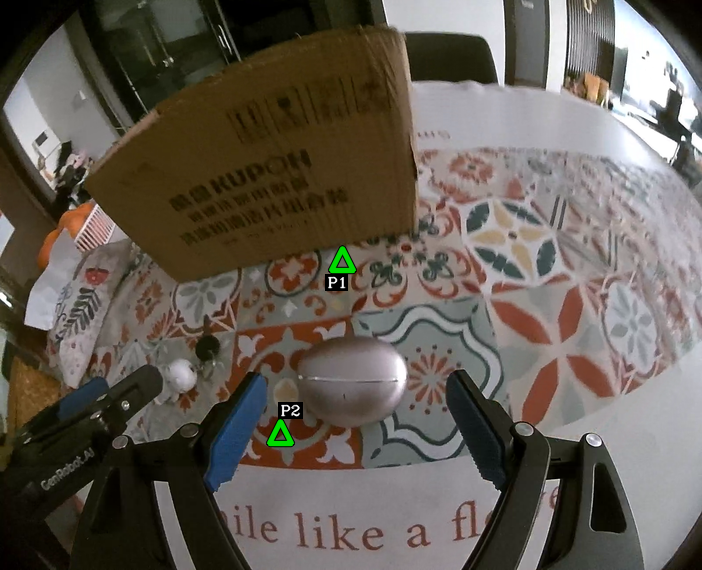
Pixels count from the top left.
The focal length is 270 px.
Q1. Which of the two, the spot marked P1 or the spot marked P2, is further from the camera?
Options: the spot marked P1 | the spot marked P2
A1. the spot marked P1

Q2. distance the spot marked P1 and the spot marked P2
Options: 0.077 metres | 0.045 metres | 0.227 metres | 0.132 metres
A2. 0.132 metres

